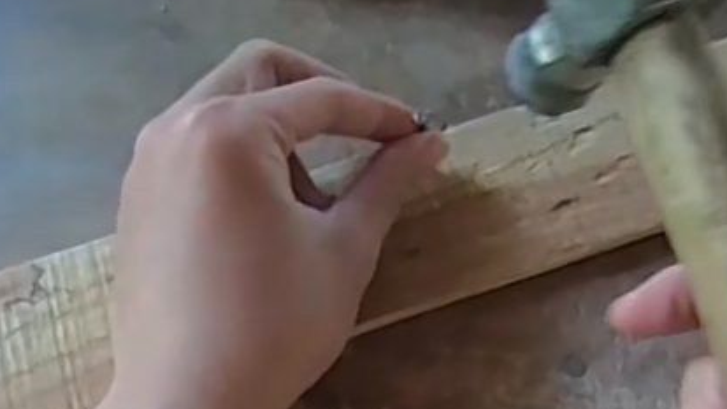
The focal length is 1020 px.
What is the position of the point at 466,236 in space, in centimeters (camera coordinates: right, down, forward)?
(3.5, 1.1, 34.9)

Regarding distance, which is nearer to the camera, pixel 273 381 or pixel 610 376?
pixel 273 381

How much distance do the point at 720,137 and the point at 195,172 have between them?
0.140 meters

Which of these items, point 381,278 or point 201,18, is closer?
point 381,278

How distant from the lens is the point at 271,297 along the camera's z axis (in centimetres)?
28.8

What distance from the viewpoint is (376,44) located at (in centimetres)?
40.0

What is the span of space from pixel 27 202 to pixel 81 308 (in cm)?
5.7

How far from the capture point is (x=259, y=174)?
292 millimetres

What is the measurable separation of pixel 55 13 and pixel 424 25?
0.499ft

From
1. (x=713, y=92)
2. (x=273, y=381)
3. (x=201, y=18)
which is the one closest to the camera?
(x=713, y=92)

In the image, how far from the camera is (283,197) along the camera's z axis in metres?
0.298

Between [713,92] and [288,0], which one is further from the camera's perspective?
[288,0]

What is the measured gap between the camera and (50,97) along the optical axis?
1.301 feet

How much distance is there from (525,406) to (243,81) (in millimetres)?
139

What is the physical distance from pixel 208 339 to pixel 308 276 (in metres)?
0.035

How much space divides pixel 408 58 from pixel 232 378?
0.164 meters

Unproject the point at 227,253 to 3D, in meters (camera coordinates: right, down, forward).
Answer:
(-0.039, 0.014, 0.287)

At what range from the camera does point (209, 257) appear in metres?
0.288

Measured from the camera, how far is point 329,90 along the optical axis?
1.039 ft

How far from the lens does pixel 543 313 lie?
0.343 metres

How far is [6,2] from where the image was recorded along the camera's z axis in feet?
1.376

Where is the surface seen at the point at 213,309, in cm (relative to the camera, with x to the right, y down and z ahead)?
(-4.2, 3.0, 28.5)

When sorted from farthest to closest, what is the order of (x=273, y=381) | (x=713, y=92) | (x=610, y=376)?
(x=610, y=376) > (x=273, y=381) > (x=713, y=92)
